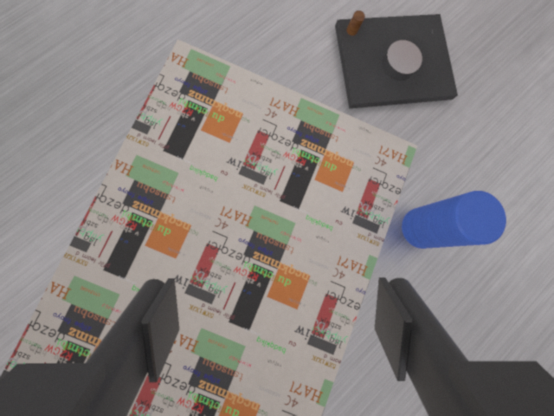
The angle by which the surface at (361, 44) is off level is 0 degrees.
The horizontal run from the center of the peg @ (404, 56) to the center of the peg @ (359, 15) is 1.8 inches.
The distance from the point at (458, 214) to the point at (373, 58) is 5.9 inches.
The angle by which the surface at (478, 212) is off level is 0 degrees.
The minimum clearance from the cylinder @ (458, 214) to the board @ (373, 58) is 3.4 inches.
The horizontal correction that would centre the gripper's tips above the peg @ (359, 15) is 8.4 inches.
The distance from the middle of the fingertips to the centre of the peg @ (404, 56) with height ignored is 8.1 inches.
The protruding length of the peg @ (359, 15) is 0.7 inches.
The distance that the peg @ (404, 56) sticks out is 0.4 inches.
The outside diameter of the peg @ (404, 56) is 1.1 inches.
